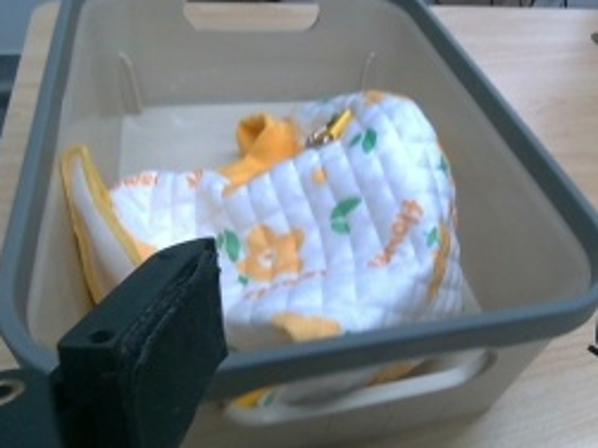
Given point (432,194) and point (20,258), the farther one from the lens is point (432,194).
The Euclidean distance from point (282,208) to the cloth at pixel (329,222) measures 2.1cm.
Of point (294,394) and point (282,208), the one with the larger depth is point (282,208).
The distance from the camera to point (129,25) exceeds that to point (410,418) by 12.2cm.
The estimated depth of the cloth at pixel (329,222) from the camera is 19.8cm.
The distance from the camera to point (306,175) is 20.6cm.
